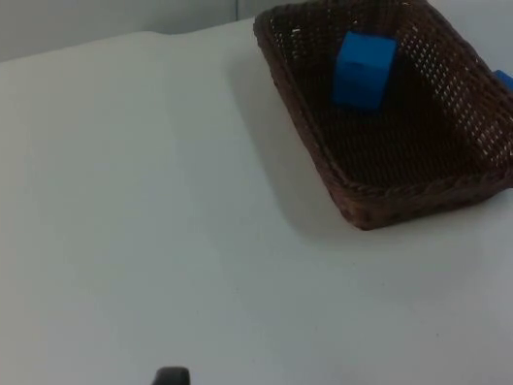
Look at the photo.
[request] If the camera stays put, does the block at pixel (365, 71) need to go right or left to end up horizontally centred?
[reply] left
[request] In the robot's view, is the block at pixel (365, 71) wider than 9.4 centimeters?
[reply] No
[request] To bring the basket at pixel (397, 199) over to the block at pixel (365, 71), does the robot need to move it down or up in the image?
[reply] up
